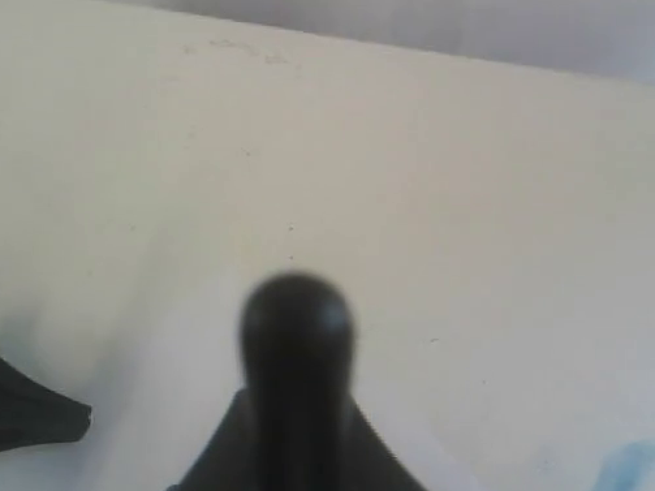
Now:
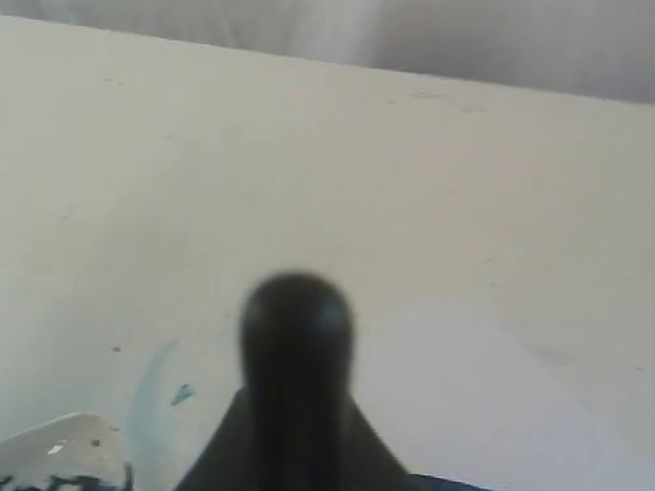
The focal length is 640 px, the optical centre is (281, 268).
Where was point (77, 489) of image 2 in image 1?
out of view
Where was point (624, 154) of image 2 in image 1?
[431, 110]
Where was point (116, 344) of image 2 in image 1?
out of view
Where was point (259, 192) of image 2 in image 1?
[34, 152]
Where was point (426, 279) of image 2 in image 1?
[225, 253]
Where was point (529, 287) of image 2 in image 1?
[334, 259]
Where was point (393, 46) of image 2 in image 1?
out of view
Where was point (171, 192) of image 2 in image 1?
out of view
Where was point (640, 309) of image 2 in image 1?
[442, 279]
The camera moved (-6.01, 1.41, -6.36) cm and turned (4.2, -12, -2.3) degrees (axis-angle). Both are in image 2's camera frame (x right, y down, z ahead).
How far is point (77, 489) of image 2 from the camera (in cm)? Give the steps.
Match in image 1: out of view, so can't triangulate
Estimated depth ≈ 47.9 cm
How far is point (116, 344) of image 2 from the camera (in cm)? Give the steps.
Match in image 1: out of view, so can't triangulate
Estimated depth ≈ 54.9 cm
